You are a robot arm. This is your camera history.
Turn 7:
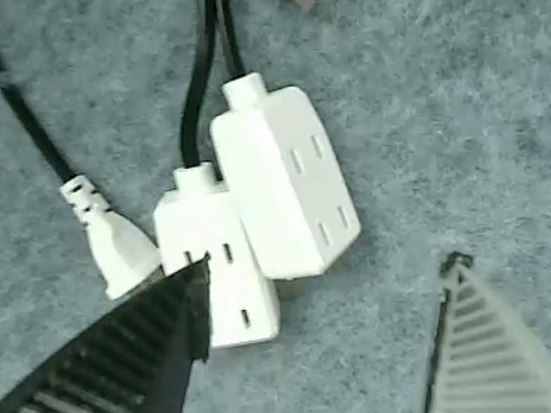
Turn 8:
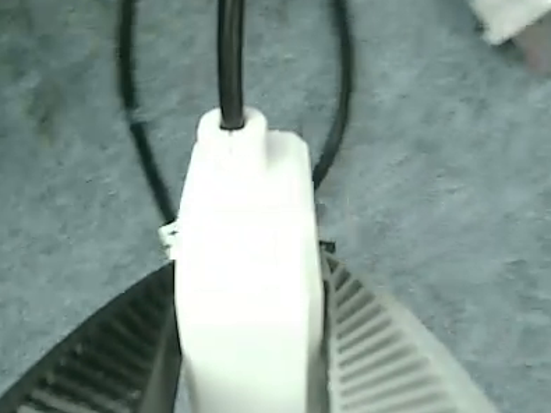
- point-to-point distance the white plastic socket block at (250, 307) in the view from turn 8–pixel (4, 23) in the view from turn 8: 5.6 inches.
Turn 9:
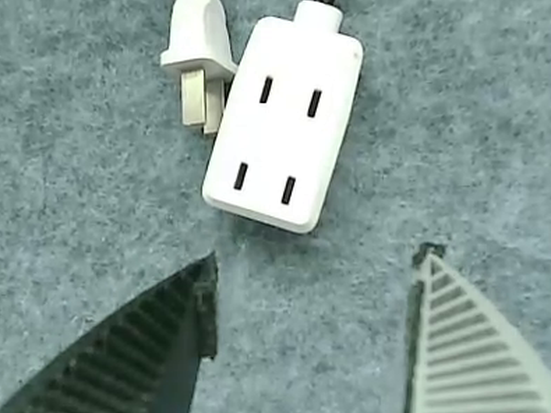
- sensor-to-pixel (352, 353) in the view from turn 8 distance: 4.0 inches.
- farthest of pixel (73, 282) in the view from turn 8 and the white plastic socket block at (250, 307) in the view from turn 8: Pixel (73, 282) in the view from turn 8.
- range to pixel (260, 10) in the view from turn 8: 7.3 inches.
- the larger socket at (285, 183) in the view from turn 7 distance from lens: 6.5 inches.
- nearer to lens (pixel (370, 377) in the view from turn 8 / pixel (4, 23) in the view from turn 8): Pixel (370, 377) in the view from turn 8.
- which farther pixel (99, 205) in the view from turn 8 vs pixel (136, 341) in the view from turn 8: Pixel (99, 205) in the view from turn 8.
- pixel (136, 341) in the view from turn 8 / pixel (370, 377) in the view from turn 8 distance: 1.5 inches.
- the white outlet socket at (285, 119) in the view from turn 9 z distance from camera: 5.9 inches.
